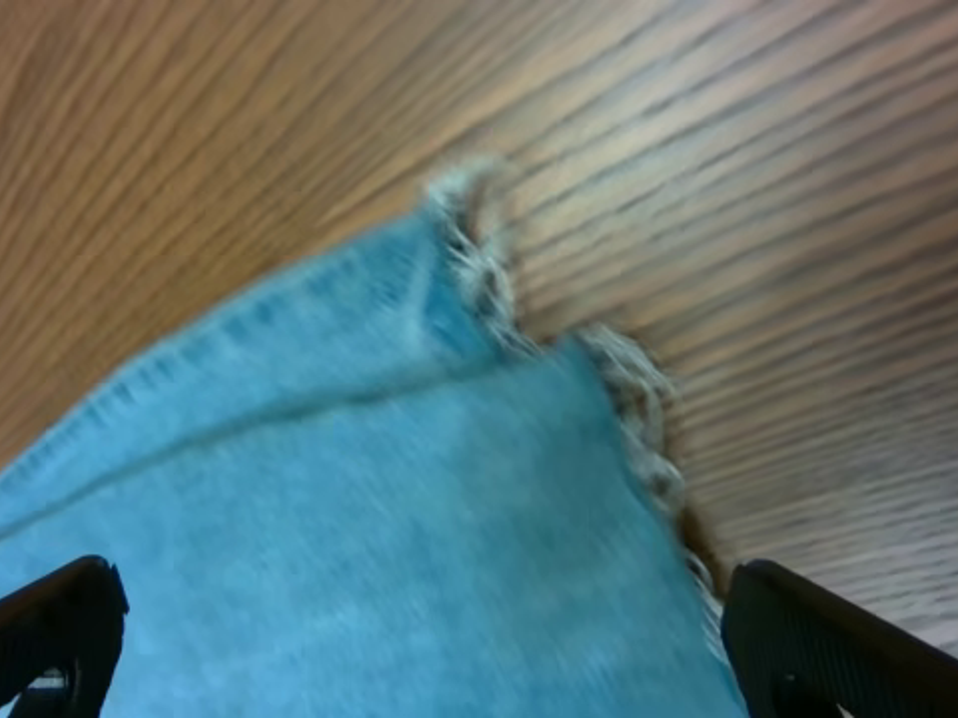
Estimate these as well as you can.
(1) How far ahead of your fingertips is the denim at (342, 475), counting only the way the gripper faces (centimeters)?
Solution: 11.5
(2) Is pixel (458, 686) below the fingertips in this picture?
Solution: yes
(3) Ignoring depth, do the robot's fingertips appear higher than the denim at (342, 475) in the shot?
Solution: no
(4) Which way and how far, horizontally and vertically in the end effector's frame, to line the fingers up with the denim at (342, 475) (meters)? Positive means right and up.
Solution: (-0.029, -0.060)
